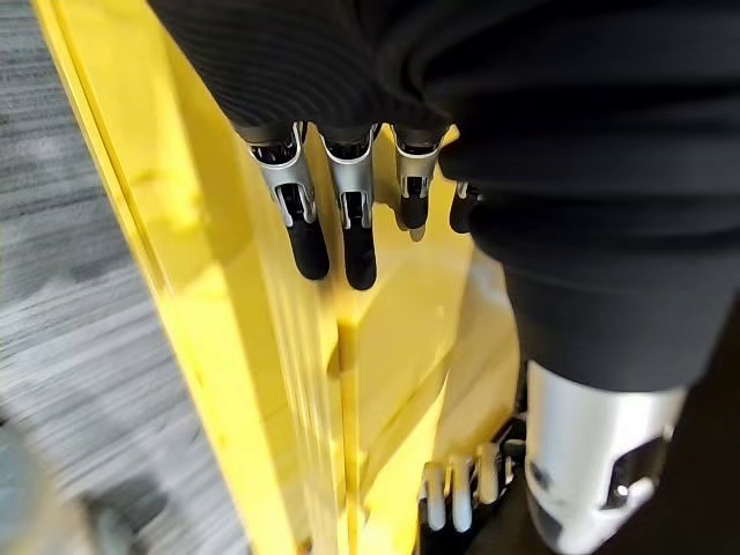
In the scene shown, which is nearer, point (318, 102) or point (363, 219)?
point (318, 102)

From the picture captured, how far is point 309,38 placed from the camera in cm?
6.2

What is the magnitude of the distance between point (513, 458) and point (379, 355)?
0.121 m

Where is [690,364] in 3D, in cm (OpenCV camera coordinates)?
(5.4, 1.1, 6.3)

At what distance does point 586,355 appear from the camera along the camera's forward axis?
0.066 meters

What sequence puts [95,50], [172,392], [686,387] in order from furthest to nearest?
[172,392], [95,50], [686,387]

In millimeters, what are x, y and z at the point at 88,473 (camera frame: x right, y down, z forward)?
(-617, 373, 773)

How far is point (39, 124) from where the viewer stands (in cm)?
52.5

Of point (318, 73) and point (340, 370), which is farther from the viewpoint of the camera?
point (340, 370)

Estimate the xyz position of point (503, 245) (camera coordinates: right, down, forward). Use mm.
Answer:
(23, -9, 65)

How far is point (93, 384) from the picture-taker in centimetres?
71.3

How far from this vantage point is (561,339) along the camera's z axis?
6.7 cm

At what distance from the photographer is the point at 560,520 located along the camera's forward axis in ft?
0.300

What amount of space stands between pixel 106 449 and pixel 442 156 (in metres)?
0.995

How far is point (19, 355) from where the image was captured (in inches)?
23.85

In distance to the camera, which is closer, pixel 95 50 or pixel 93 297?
pixel 95 50

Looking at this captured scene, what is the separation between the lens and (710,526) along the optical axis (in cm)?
20.2

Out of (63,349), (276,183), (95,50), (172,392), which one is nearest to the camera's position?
(276,183)

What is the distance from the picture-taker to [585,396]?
0.071m

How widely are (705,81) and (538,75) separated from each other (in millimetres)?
18

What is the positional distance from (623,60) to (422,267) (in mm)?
189

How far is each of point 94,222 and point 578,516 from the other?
769 millimetres

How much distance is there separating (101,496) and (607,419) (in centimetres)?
108.1
